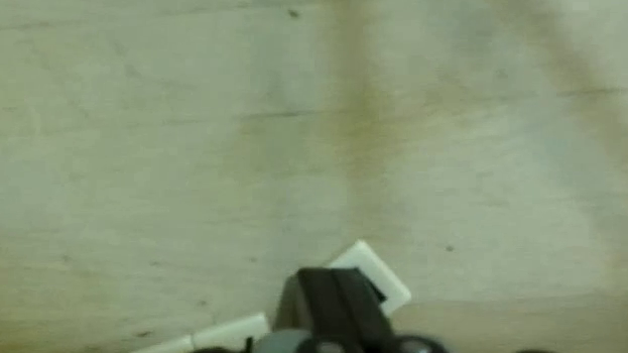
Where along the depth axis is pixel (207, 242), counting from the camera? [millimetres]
about 172 mm
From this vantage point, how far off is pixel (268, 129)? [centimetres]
about 16.7 cm
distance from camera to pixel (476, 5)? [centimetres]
about 16.5 cm
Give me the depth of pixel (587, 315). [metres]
about 0.184 m
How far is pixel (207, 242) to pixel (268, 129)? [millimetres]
about 30 mm
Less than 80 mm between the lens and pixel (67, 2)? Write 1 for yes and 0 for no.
0
